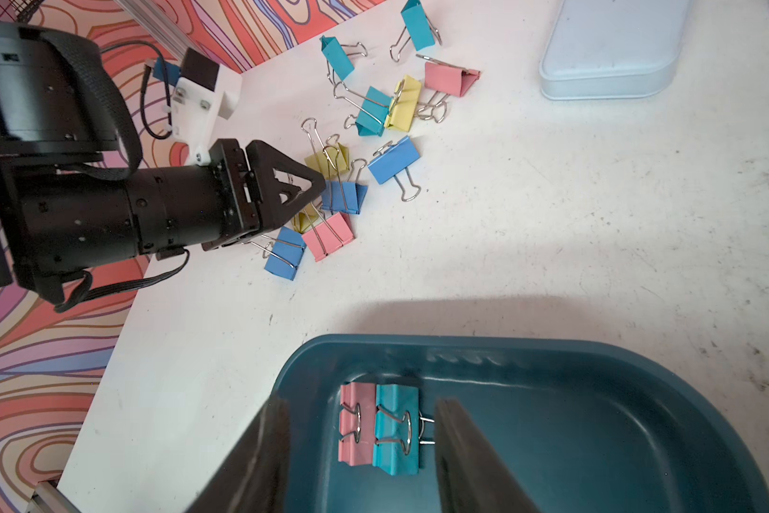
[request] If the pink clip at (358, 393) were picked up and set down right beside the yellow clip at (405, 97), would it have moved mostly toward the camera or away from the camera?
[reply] away from the camera
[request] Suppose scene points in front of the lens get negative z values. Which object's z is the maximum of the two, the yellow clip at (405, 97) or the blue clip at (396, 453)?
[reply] the blue clip
